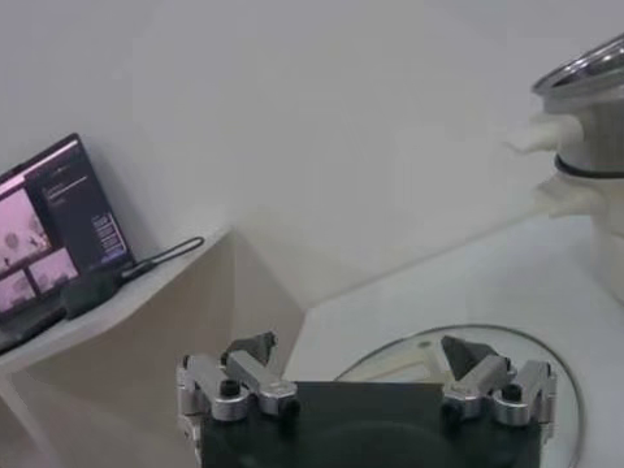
For my depth test, please say which of the surface at x=155, y=403 and the surface at x=38, y=27 is the farther object.
=> The surface at x=155, y=403
At what distance from the camera does the surface at x=29, y=141 appear? (in m) Round it.
=> ~0.80 metres
Which has more distance from the camera: the surface at x=164, y=454 or the surface at x=481, y=126?
=> The surface at x=164, y=454
I want the one farther from the camera, the surface at x=256, y=165 or the surface at x=378, y=316.
=> The surface at x=256, y=165
